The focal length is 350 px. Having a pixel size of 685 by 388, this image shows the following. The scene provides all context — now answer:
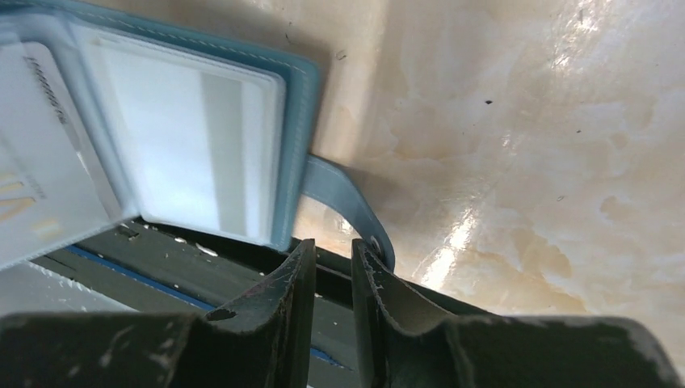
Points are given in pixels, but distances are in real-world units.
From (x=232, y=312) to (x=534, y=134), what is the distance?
98 mm

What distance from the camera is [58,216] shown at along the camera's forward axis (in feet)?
0.446

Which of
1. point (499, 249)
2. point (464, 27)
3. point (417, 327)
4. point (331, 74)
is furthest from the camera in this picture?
point (499, 249)

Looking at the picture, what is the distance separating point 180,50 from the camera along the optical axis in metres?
0.104

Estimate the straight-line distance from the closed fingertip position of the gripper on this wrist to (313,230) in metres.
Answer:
0.021

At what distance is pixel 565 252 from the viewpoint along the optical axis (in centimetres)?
12.8

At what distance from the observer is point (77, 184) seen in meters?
0.133

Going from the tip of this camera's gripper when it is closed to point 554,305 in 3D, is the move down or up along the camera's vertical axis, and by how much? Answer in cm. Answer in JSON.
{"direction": "down", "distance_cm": 2.6}

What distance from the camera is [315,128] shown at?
0.130 meters

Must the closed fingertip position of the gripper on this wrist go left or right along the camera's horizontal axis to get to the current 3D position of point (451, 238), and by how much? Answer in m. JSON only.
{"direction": "right", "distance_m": 0.048}

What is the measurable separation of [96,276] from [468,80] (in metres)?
0.303

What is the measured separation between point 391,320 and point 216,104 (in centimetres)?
8.9

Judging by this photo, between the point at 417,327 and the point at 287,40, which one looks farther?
the point at 287,40

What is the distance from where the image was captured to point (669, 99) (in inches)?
3.53

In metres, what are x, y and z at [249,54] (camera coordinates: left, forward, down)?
(0.029, 0.108, -0.044)

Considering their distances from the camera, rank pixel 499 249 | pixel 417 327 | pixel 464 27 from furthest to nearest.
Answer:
pixel 499 249 → pixel 464 27 → pixel 417 327

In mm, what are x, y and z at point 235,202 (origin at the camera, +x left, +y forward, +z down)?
(46, 149, 3)

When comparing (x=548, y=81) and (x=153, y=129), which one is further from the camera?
(x=153, y=129)

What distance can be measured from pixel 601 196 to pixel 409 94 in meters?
0.070

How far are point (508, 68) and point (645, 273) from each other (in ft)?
0.301

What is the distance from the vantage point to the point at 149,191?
147 mm

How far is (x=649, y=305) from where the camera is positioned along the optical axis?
0.429 ft

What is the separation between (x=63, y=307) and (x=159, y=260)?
21.1 cm

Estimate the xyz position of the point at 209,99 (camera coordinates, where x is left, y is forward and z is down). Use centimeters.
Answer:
(4.4, 11.4, -3.2)

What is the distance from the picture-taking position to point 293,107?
0.389 ft

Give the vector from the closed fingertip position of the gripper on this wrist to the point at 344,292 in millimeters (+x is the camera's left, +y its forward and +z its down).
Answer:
(-5, 43, 32)

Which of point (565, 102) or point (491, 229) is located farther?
point (491, 229)
